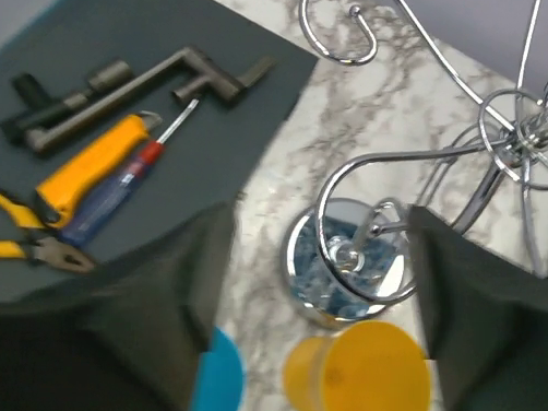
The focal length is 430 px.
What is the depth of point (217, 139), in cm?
46.6
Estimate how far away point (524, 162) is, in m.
0.211
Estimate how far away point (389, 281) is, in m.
0.497
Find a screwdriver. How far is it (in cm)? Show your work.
Location: (102, 202)
Edges: (67, 241), (197, 98)
Apparent span = sqrt((197 - 67)^2 + (241 - 98)^2) = 193 px
Physical span ≈ 18.6 cm
Depth = focal length * physical span / apparent span = 430 * 18.6 / 193 = 41.4 cm
